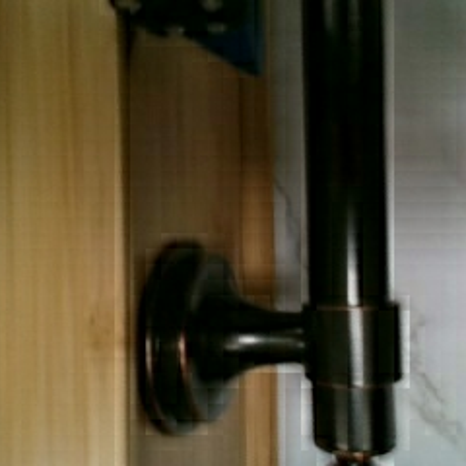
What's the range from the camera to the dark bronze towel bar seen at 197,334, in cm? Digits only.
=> 14.3
